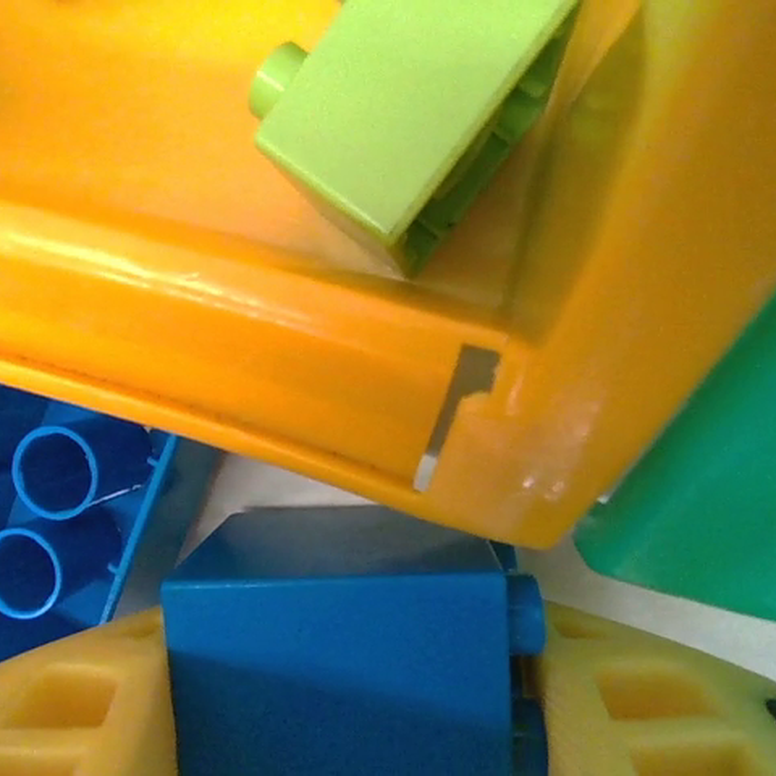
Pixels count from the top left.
Pushing it toward the image centre, which direction does the upturned blue brick seen at column 26, row 526 go: right or left? Format: JSON
=> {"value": "right"}
If the goal is to get the green bin seen at column 746, row 469 farther from the photo's vertical midline, should I tap its left or right side? Format: JSON
=> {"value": "left"}
Sweeping your eyes across the image from right to left, which do you reach first, the upturned blue brick seen at column 26, row 526 or the lime brick seen at column 398, row 113? Format: JSON
=> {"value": "the lime brick"}
Does dragging the green bin seen at column 746, row 469 leftward take it away from the middle of the image? Format: JSON
=> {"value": "no"}
